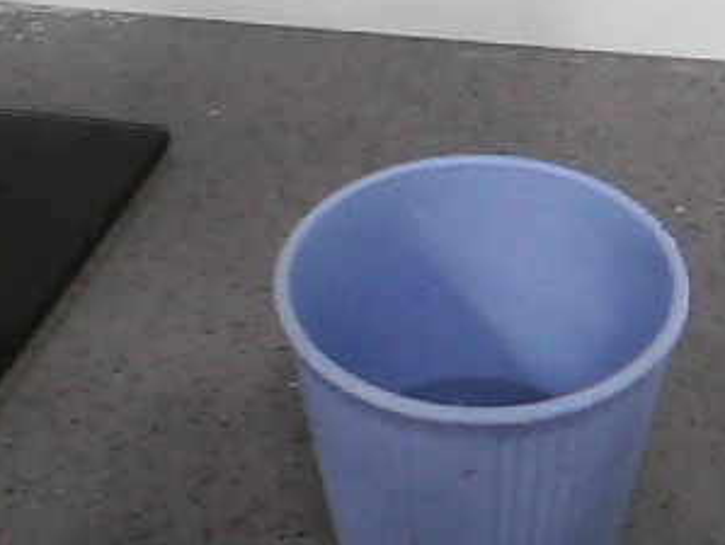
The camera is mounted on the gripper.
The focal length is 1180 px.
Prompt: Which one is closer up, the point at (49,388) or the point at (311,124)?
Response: The point at (49,388) is nearer.

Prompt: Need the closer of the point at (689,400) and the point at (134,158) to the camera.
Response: The point at (689,400) is in front.

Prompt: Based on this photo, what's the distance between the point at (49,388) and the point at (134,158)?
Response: About 11.5 cm apart.

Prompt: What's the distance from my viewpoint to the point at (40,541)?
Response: I'd estimate 33.1 cm.

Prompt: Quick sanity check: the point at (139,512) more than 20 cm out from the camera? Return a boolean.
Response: True

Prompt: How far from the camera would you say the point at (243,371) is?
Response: 37.7 cm or so.

